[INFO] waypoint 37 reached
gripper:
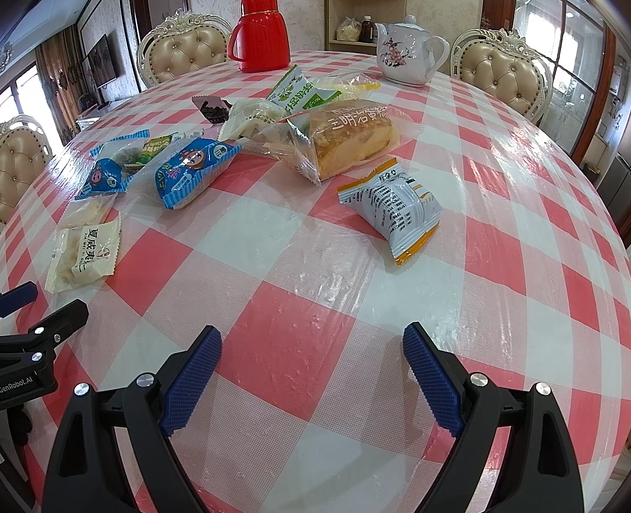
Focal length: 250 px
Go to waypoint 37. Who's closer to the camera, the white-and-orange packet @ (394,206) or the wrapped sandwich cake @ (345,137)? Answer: the white-and-orange packet
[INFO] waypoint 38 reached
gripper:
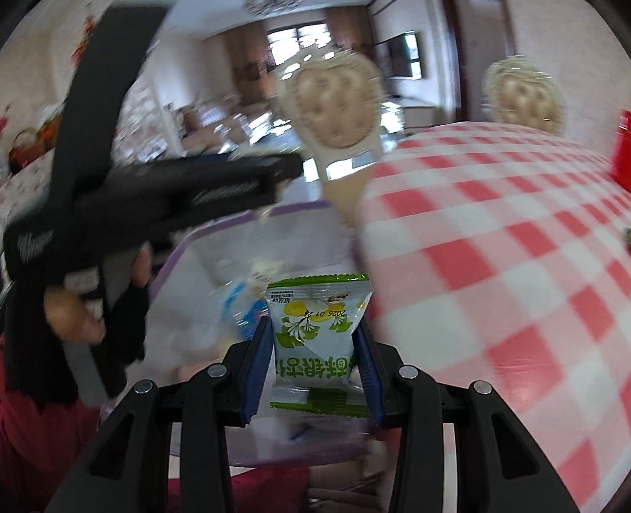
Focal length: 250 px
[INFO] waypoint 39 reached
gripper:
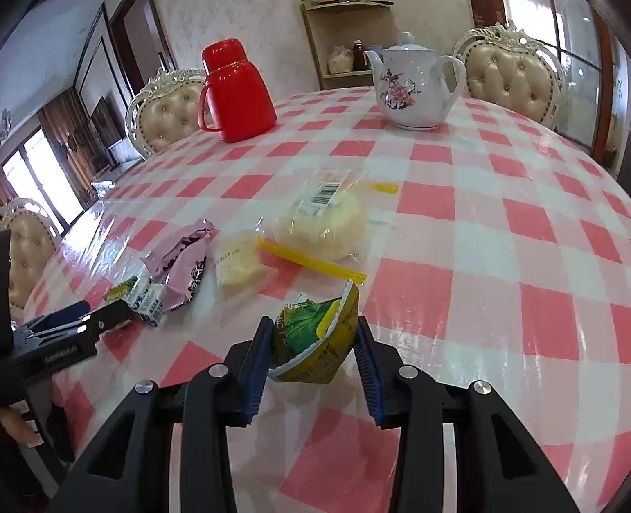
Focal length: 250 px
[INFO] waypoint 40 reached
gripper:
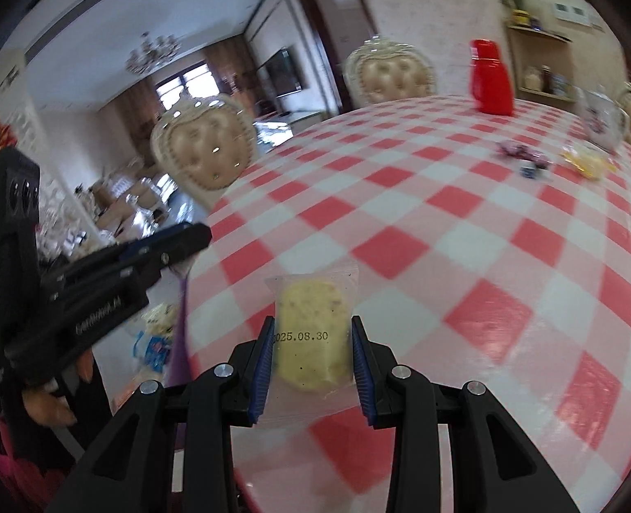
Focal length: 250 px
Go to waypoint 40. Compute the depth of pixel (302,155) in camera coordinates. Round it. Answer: 20 in
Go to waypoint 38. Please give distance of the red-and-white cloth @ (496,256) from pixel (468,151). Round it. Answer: 12 in
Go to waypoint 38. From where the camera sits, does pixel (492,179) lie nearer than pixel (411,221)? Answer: no
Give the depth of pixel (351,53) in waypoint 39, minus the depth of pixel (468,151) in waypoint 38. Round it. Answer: 18 in
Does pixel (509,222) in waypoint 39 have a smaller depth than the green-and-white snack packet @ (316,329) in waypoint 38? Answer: no
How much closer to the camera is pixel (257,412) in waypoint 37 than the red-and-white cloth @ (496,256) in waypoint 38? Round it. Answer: 4 in
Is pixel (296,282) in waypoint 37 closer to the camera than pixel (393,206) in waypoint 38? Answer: yes
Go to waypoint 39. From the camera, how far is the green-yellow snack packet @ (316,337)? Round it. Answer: 4 in
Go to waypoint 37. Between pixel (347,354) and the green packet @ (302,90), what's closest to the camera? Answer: pixel (347,354)
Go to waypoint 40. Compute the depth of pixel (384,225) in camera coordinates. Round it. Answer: 10 in
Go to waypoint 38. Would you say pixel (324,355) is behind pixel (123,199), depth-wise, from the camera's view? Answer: yes
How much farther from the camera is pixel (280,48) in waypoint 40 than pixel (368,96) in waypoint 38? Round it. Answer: 65 in
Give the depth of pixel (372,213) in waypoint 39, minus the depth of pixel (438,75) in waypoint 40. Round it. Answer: -36 in
